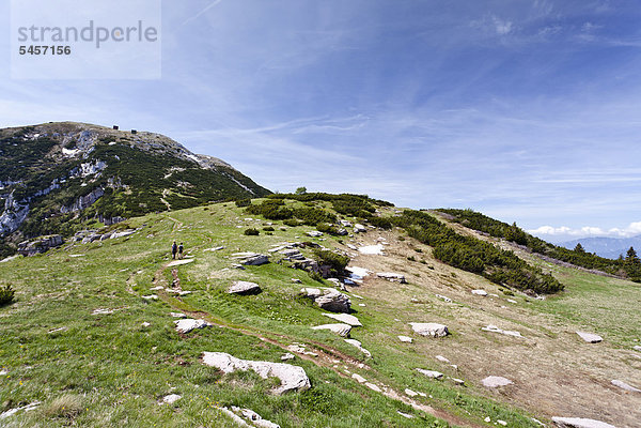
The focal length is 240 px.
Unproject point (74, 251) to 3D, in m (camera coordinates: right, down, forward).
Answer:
(-38.55, 5.94, 37.50)

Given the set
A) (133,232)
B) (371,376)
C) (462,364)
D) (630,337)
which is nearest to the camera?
(371,376)

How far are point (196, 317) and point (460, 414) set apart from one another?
14.9 metres

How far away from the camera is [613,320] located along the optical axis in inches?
886

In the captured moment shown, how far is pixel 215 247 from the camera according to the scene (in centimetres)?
3058

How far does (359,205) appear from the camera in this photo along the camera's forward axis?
59969mm

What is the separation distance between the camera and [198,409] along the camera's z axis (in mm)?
6879

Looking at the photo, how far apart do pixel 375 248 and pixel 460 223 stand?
30622mm

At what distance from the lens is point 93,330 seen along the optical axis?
38.9ft

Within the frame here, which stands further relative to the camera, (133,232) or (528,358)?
(133,232)

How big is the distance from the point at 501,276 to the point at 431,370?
2951cm

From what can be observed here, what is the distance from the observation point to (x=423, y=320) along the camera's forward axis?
67.2 feet

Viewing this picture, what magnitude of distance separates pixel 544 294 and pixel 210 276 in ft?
136

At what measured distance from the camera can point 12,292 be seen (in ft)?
49.7

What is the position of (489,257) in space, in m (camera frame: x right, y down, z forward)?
(27.46, 7.02, 38.84)

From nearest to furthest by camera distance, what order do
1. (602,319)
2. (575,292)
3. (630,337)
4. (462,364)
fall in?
(462,364), (630,337), (602,319), (575,292)

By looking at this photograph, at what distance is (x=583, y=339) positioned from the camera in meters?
19.1

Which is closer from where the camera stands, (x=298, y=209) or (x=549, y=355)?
(x=549, y=355)

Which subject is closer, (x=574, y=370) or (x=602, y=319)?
(x=574, y=370)

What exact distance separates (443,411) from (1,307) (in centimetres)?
2440

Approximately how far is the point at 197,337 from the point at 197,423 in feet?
22.5

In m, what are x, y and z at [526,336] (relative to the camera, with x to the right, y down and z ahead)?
(16.31, 9.70, 19.00)

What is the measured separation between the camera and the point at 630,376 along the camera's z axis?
1423 cm
